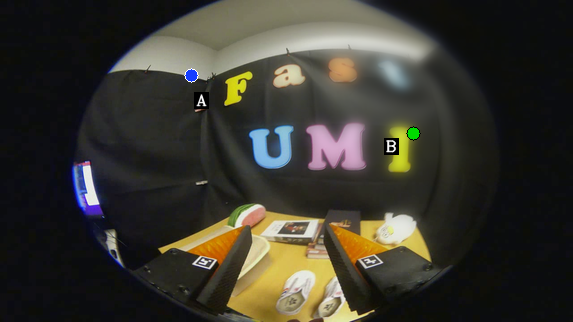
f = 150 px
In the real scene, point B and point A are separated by 2.056 metres, point to point.
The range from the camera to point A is 0.978 metres.
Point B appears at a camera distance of 0.664 metres.
